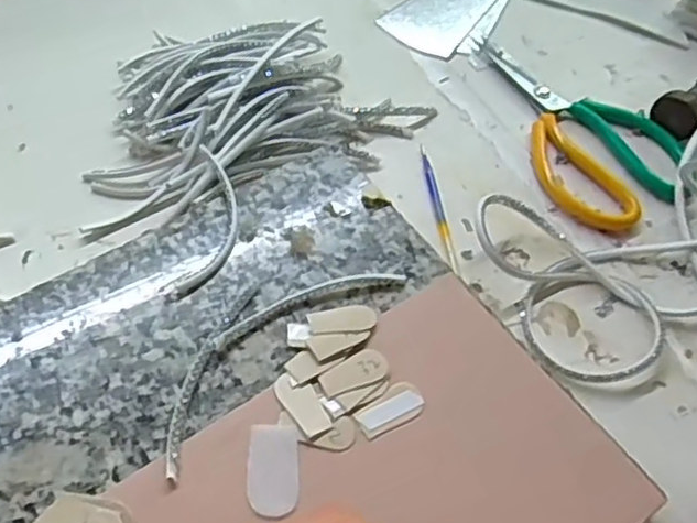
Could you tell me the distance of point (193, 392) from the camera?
375 millimetres

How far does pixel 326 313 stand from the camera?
0.408m

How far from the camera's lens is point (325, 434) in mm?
372

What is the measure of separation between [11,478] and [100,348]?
0.076 metres

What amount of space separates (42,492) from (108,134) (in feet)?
0.815

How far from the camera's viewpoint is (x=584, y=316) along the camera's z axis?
0.466 m

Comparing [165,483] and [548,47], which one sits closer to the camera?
[165,483]

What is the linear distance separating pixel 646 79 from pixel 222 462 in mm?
453

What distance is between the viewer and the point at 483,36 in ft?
1.954

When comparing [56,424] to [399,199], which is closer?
[56,424]

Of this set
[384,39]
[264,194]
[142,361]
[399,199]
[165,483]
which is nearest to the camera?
[165,483]

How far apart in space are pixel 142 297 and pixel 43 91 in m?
0.206

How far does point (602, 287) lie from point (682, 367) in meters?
0.063

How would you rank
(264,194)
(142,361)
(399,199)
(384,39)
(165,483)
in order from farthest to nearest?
(384,39), (399,199), (264,194), (142,361), (165,483)

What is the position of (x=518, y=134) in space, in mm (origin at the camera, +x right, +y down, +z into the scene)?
(123, -93, 542)

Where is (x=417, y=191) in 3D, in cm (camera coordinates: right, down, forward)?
(4.6, -4.8, 50.0)

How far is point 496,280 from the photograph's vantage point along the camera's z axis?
0.468 metres

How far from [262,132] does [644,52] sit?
1.108 ft

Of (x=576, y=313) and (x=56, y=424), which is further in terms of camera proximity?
(x=576, y=313)

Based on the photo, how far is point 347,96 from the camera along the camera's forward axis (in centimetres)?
53.9

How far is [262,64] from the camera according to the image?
485 mm

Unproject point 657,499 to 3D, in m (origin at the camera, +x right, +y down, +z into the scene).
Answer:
(0.154, 0.119, 0.387)

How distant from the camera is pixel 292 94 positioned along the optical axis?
1.616ft
